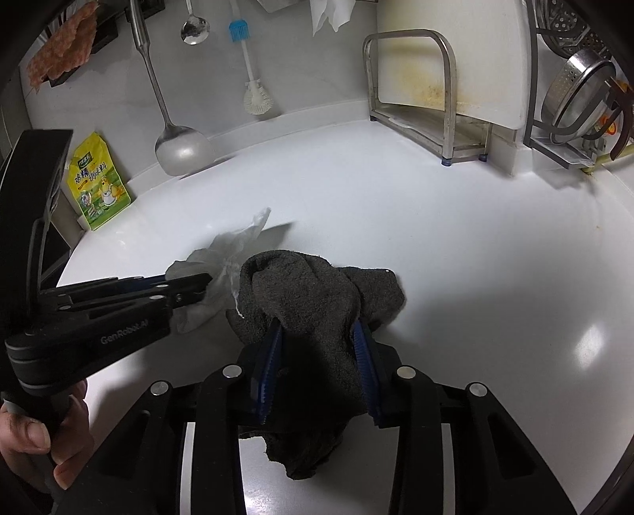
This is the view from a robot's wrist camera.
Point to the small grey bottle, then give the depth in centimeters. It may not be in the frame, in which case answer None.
None
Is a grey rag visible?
yes
